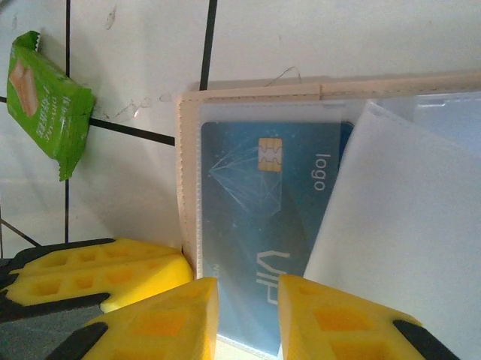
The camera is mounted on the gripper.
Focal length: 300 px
Q1. Fingertips to the crinkled green packet located at (45, 94): how far?
A1. 147 mm

